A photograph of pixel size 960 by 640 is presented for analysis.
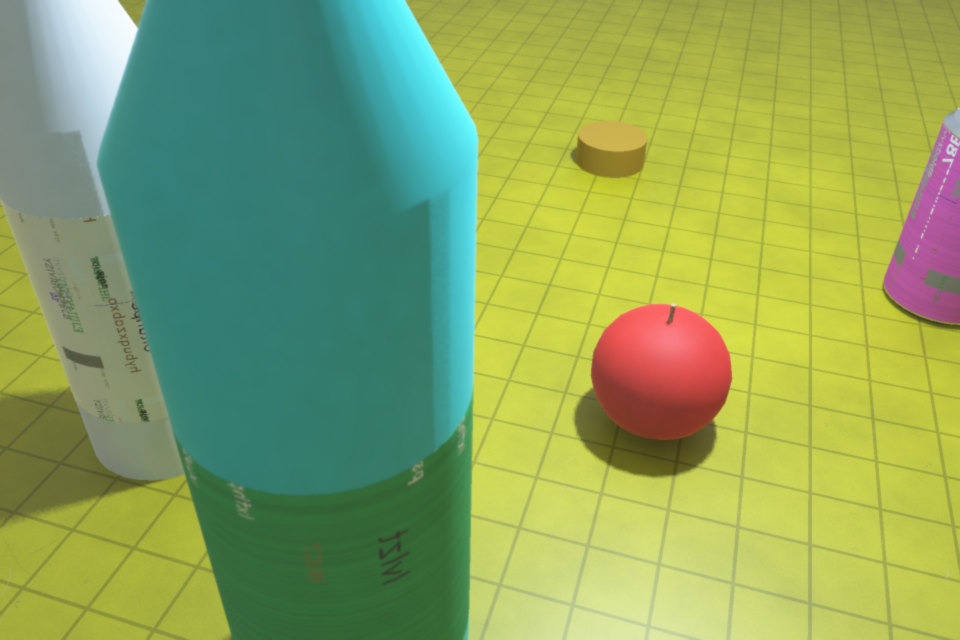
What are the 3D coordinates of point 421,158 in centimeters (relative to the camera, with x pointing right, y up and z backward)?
(-1.2, 3.4, -17.9)

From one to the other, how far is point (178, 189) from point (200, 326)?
0.032 metres

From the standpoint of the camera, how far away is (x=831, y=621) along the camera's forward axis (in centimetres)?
36.4

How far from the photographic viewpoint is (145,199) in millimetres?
172

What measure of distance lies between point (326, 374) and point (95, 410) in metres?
0.250

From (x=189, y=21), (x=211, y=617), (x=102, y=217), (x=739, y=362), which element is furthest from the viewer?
(x=739, y=362)

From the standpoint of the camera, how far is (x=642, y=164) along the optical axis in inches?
26.97

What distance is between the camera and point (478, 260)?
579 mm

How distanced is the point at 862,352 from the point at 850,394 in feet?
0.139

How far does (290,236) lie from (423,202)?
29mm

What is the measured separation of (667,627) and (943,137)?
0.327 meters

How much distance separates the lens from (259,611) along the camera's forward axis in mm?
253

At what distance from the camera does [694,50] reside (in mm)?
905

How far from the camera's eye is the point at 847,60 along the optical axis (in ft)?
2.920

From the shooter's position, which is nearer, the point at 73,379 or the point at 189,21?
the point at 189,21

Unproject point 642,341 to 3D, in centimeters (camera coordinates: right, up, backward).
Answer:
(7.9, -1.1, -41.4)

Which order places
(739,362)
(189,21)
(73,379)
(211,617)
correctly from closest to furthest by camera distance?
(189,21) → (211,617) → (73,379) → (739,362)

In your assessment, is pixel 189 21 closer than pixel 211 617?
Yes

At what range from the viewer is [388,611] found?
0.832 ft

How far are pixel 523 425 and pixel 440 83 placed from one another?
0.945 ft

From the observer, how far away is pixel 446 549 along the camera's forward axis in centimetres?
25.9

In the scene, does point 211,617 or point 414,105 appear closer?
point 414,105

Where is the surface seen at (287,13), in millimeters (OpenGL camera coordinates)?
(-37, 58, -161)
